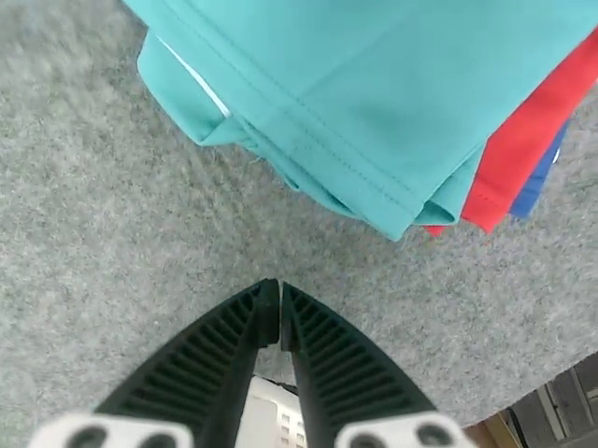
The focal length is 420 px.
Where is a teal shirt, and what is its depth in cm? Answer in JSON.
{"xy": [392, 84], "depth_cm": 14.7}
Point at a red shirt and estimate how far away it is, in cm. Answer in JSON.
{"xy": [515, 168], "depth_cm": 17.1}
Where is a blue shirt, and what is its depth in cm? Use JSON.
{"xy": [533, 191], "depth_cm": 19.2}
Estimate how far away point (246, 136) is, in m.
0.167
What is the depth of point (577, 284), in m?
0.247
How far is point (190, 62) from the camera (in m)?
0.157
